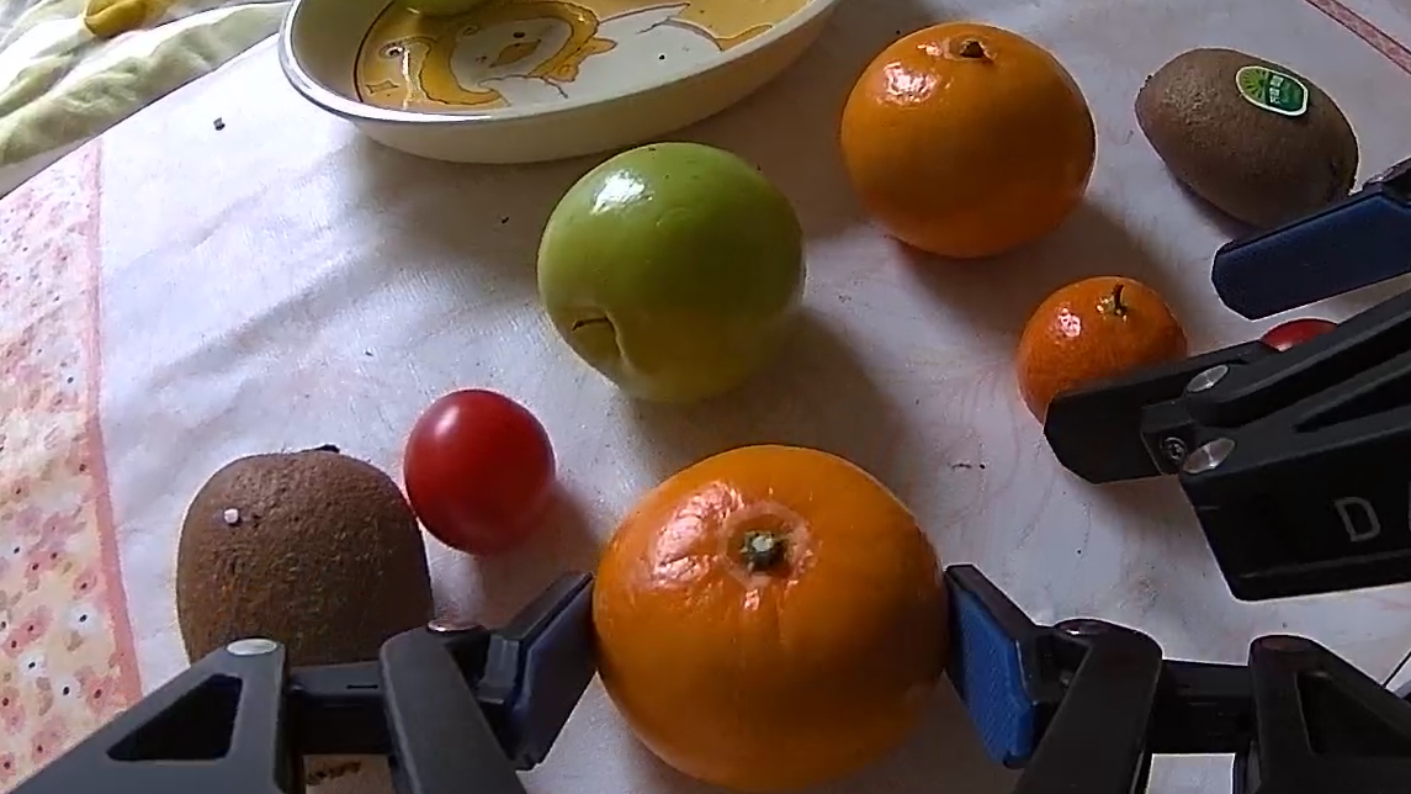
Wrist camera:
[request] Am I right that the large orange is wider than 130 mm? (yes/no)
[reply] No
[request] Which is more close to camera, the big green apple or the stickered kiwi at pixel (1248, 137)?
[reply] big green apple
[request] How far back from the lens is the large orange (mm)? Just the number.
[reply] 123
[request] Where along the depth axis is the plain kiwi at pixel (300, 556), counting from the camera (mm)? Just the number.
[reply] 143
[request] If I'm looking through this camera, how far away is the red tomato (mm)? Just the number.
[reply] 172
[request] Please estimate how far the plain kiwi at pixel (300, 556) lies from the big green apple at pixel (669, 266). In mm, please. Just the number.
[reply] 88
